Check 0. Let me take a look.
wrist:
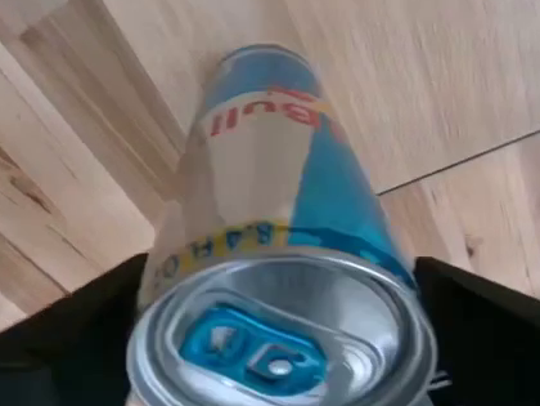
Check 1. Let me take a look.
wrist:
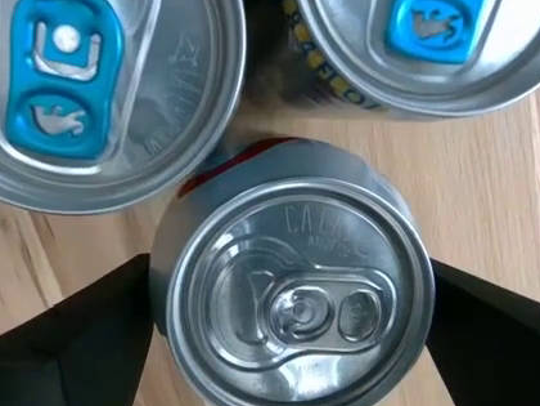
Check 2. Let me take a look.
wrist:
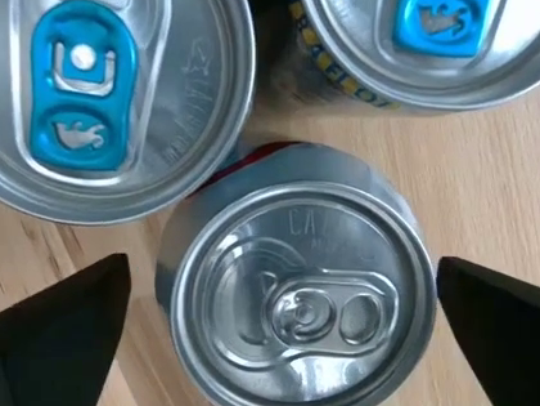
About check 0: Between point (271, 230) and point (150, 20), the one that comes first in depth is point (271, 230).
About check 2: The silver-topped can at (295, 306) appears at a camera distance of 3.3 in.
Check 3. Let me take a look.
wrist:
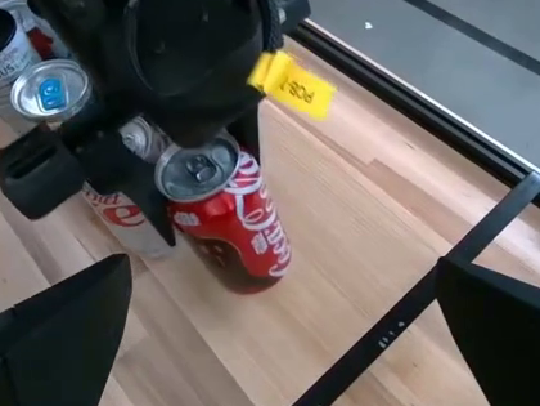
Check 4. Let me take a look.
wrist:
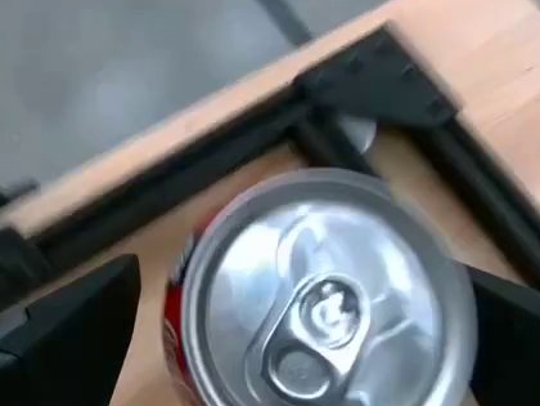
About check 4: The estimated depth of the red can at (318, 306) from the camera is 3.0 in.
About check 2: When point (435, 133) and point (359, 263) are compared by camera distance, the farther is point (435, 133).
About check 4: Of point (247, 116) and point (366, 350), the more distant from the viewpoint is point (247, 116).
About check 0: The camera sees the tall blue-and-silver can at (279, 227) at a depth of 2.7 in.
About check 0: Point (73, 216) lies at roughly 10.4 in from the camera.
